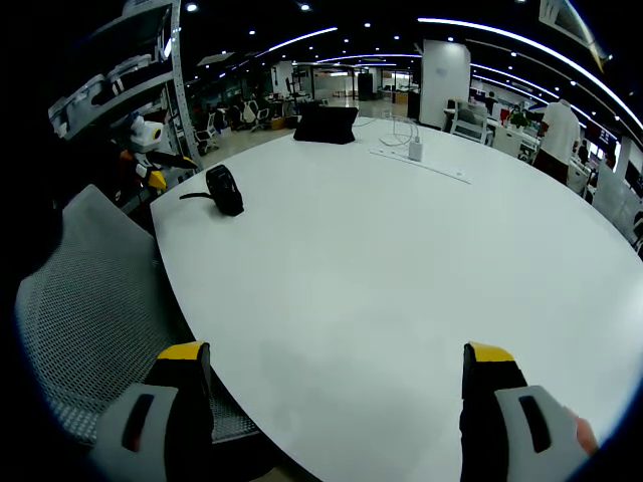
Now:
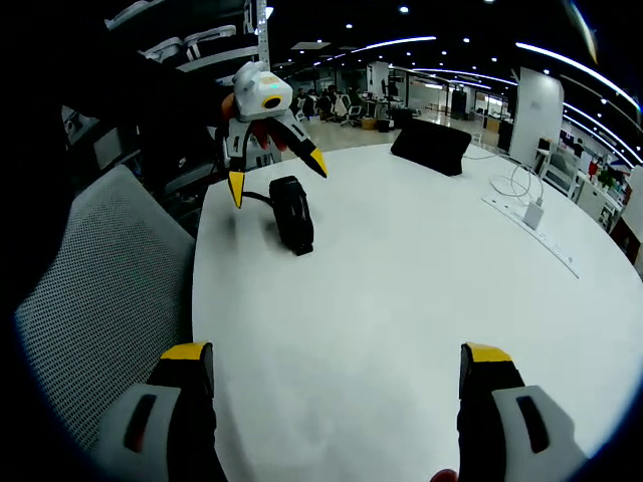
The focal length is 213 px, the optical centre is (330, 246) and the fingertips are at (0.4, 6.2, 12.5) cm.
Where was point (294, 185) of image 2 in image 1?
[223, 169]
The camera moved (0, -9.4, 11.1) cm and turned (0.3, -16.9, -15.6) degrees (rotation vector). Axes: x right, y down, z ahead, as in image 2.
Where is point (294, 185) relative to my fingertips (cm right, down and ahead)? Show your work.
In image 1: (223, 169)
Lens distortion: too large to triangulate
Estimated depth ≈ 26.9 cm
Right of the camera ≈ -4.7 cm
Down from the camera ≈ -8.0 cm
From the fingertips = (right, down, depth) - fingertips = (-4.7, -8.0, 26.9) - (0.4, 6.2, 12.5) = (-5.1, -14.2, 14.4) cm
If I closed now, would that point be between the fingertips? no
